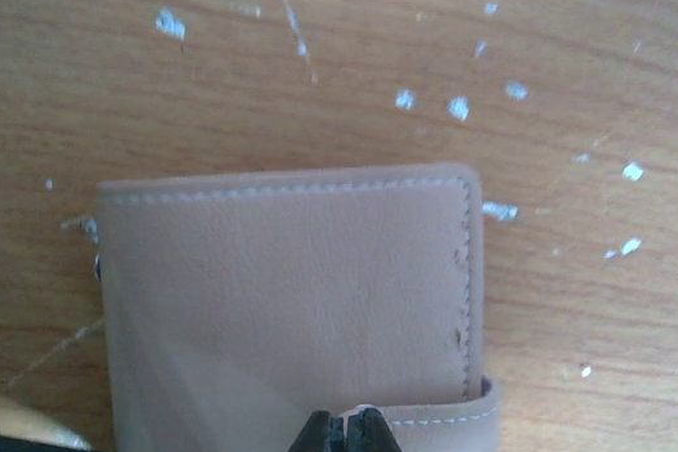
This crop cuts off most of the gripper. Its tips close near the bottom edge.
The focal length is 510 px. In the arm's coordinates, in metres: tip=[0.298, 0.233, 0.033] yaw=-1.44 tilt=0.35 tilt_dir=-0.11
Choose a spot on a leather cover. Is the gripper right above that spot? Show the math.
Leather cover: pixel (270, 299)
Where the gripper would land: (342, 380)
Gap right in the picture ~ -0.015 m
Gap up in the picture ~ 0.024 m
Picture right, in the arm's axes = (cos(yaw), sin(yaw)) = (cos(-1.44), sin(-1.44)) = (0.130, -0.991)
Picture up, in the arm's axes = (-sin(yaw), cos(yaw)) = (0.991, 0.130)
Move = gap right * picture right + gap up * picture up = -0.015 * (0.130, -0.991) + 0.024 * (0.991, 0.130) = (0.022, 0.018) m
Target = tip + move = (0.298, 0.233) + (0.022, 0.018) = (0.320, 0.251) m
Distance to move = sqrt(0.022**2 + 0.018**2) = 0.028 m
Lined up (within 0.02 m)? 0.028 >= 0.02, so no
